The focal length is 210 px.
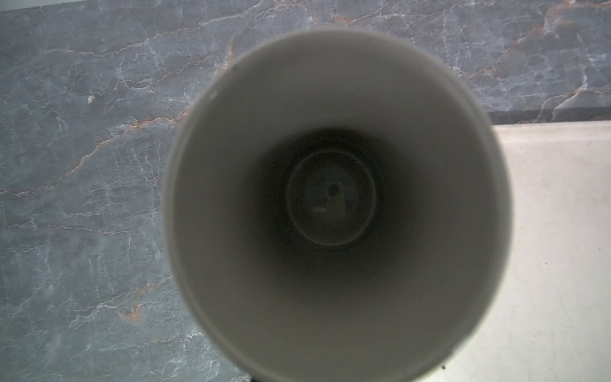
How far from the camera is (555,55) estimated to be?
163 millimetres

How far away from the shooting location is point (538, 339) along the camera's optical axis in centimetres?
14.5

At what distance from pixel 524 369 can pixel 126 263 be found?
1.005 feet

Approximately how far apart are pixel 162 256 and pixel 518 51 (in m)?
0.323

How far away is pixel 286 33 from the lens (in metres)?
0.184

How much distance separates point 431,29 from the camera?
0.568 ft

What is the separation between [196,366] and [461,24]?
32.9 cm

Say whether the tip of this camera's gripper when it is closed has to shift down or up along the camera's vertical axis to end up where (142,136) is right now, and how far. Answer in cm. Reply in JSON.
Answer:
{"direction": "up", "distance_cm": 9.4}

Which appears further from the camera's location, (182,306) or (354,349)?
(182,306)

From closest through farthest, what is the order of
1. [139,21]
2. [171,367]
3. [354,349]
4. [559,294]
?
1. [354,349]
2. [559,294]
3. [171,367]
4. [139,21]

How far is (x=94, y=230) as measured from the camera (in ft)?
0.602

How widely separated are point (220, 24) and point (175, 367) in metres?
0.271

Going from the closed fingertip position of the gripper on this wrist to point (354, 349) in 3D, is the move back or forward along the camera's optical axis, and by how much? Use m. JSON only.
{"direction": "back", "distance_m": 0.042}

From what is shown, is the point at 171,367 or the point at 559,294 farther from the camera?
the point at 171,367

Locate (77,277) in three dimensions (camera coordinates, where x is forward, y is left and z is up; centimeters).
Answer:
(18.1, 20.0, -7.0)

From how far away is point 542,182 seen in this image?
0.500ft

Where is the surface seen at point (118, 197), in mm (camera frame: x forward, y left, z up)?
(184, 168, -7)

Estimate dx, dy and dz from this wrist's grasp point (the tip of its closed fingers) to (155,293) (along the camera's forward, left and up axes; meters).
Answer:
(0.080, 0.128, -0.029)

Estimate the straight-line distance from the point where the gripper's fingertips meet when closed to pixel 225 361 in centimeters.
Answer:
12.2

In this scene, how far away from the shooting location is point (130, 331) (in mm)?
173

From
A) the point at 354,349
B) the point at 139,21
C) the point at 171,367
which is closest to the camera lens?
the point at 354,349

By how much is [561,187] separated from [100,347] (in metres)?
0.372

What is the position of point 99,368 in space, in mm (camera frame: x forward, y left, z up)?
(173, 173, -136)

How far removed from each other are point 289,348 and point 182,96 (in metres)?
0.206

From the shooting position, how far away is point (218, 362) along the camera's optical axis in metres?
0.165

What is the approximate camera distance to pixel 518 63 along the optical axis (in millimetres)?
165

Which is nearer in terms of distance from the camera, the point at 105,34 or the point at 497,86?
the point at 497,86
